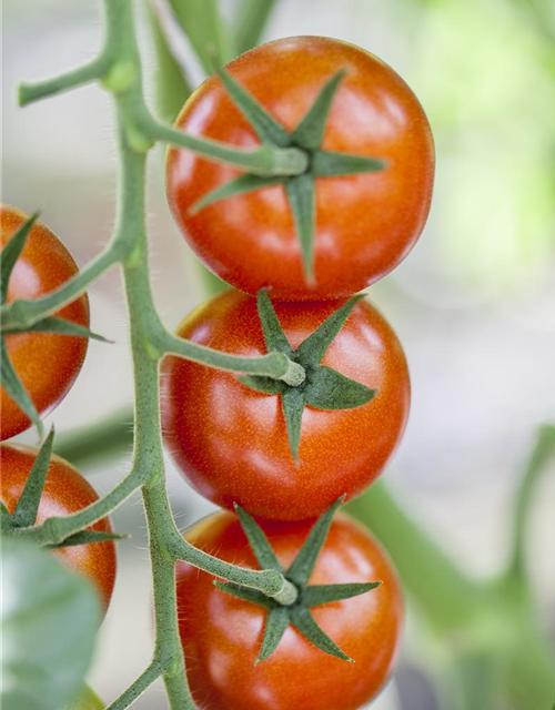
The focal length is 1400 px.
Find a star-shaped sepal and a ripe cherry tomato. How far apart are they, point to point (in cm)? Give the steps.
Star-shaped sepal: at (316, 374), depth ≈ 19.4 cm
Ripe cherry tomato: at (342, 201), depth ≈ 18.3 cm
Difference in the image plane ≈ 2.3 cm
Depth difference = 19.4 - 18.3 = 1.1 cm
Distance = sqrt(difference in the image plane^2 + depth difference^2) = sqrt(2.3^2 + 1.1^2) = 2.5 cm
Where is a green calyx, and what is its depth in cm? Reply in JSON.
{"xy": [293, 173], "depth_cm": 17.2}
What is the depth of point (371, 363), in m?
0.209
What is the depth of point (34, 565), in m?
0.157
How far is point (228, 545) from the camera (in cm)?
22.4
